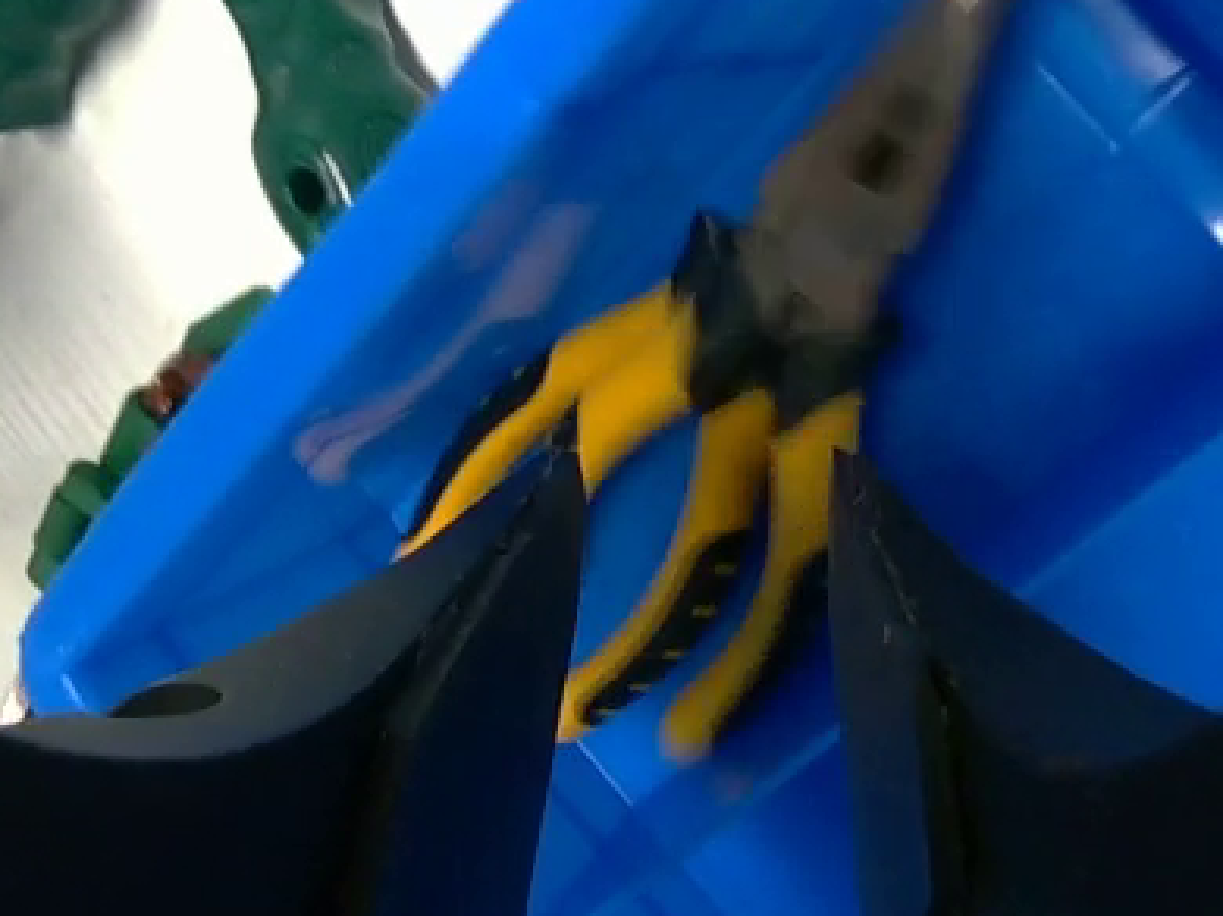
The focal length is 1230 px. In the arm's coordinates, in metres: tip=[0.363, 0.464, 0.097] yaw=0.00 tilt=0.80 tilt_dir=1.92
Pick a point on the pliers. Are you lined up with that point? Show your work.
Pliers: pixel (763, 330)
Where the gripper would land if lowered straight down: (839, 399)
Gap right in the image ≈ -0.011 m
Gap up in the image ≈ 0.011 m
Image right, in the arm's axes = (cos(yaw), sin(yaw)) = (cos(0.00), sin(0.00)) = (1.000, 0.000)
Image up, in the arm's axes = (-sin(yaw), cos(yaw)) = (0.000, 1.000)
Move = gap right * image right + gap up * image up = -0.011 * (1.000, 0.000) + 0.011 * (0.000, 1.000) = (-0.011, 0.011) m
Target = tip + move = (0.363, 0.464) + (-0.011, 0.011) = (0.352, 0.475) m
Length of the move = sqrt((-0.011)^2 + 0.011^2) = 0.016 m
Lined up (within 0.02 m)? 0.016 < 0.02, so yes
